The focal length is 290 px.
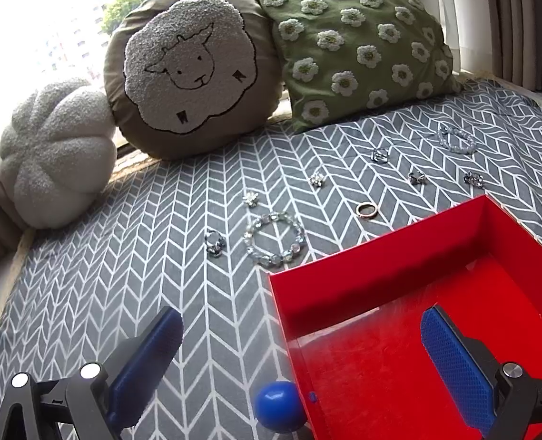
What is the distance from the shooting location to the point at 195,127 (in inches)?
18.93

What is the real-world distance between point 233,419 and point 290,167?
12.75 inches

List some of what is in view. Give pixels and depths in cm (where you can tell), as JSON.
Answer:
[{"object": "beaded bracelet", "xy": [274, 238]}, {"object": "green flowered pillow", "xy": [347, 43], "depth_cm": 43.2}, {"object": "white pumpkin pillow", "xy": [57, 153], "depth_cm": 42.1}, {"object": "sheep pillow", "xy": [190, 67], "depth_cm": 43.2}, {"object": "gold ring", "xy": [367, 210]}, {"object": "blue knob", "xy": [278, 405], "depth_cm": 14.3}]

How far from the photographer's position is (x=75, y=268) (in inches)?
14.66

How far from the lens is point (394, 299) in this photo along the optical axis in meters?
0.215

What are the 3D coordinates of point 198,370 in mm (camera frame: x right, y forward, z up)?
(-63, 216, -124)

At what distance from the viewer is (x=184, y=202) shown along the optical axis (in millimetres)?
416

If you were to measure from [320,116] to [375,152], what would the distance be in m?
0.135

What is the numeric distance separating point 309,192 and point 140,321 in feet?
0.807

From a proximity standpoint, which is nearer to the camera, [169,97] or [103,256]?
[103,256]

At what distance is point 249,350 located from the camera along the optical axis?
21.9 centimetres

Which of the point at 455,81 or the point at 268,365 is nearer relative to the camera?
the point at 268,365

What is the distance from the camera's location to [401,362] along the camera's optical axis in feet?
0.574

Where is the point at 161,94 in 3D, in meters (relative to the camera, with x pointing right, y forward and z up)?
(-0.192, 0.445, 0.214)

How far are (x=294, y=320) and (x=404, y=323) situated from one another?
8.7 cm

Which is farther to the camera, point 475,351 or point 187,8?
point 187,8

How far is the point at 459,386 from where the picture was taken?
6.8 centimetres

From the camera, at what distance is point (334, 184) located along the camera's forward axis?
0.353 meters
